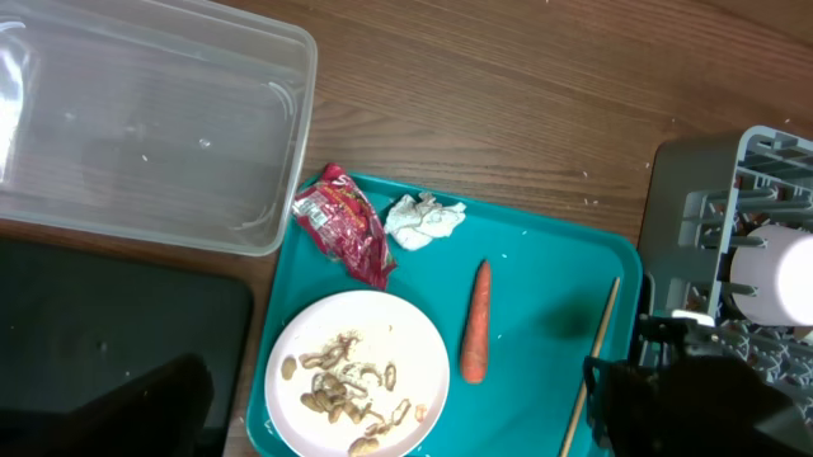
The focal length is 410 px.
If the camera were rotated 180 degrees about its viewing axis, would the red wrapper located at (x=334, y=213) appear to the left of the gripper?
No.
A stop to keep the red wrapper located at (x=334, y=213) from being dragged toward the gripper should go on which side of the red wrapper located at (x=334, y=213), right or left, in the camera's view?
Right.
